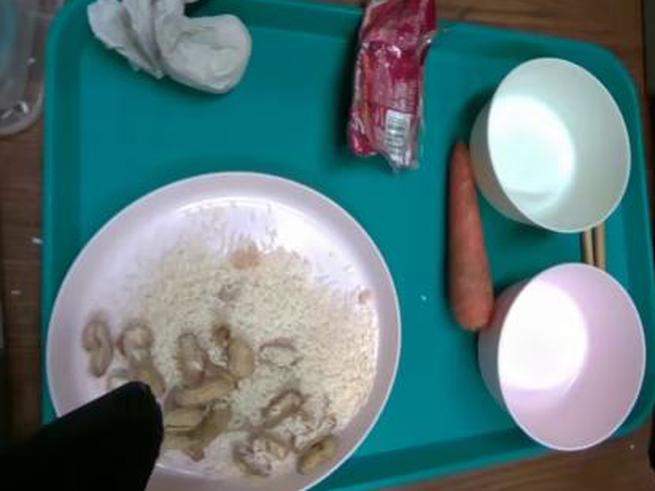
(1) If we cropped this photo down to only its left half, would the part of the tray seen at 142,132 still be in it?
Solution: yes
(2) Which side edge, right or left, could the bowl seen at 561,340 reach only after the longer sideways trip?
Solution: left
